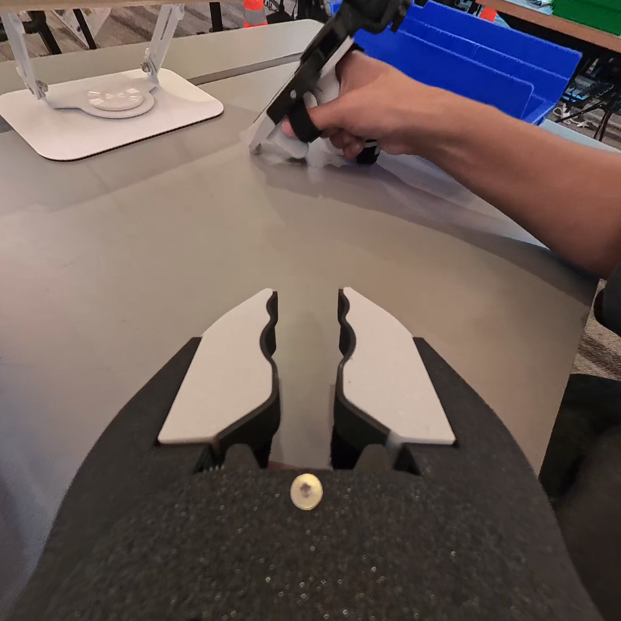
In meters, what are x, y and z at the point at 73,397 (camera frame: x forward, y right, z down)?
(0.162, -0.147, 0.054)

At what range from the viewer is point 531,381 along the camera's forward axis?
205 millimetres

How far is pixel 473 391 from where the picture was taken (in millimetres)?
73

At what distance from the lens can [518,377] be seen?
206 millimetres

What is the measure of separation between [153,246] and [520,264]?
0.362 metres

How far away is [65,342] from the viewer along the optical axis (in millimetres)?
179

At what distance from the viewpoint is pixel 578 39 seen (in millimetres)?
1086

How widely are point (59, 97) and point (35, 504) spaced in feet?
1.461

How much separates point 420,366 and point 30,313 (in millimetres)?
257

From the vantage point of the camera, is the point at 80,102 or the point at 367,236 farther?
the point at 80,102

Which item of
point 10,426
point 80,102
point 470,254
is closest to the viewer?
point 10,426

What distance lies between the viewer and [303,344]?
199mm

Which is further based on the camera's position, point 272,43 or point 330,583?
point 272,43

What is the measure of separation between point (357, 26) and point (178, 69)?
35.3 centimetres

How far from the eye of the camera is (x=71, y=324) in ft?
0.609

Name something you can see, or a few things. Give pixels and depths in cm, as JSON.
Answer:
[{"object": "blue bin", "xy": [470, 63], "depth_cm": 27.8}, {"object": "grey table", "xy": [134, 252], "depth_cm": 22.4}]

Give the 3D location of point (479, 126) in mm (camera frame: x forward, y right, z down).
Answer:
(236, 153, -166)

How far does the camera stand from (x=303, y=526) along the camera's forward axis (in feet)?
0.146
